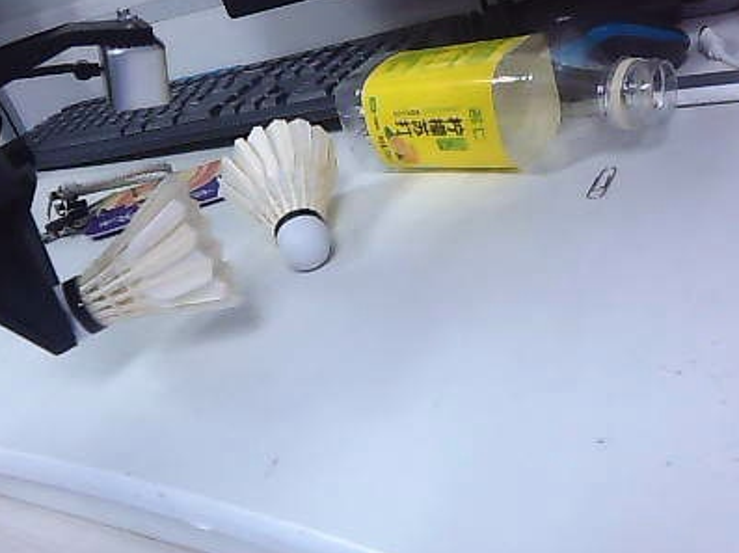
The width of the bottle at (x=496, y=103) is 0.063 metres.
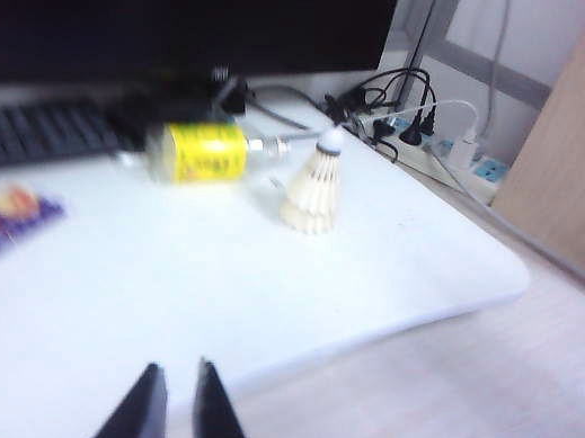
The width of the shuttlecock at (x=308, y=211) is 0.045 metres.
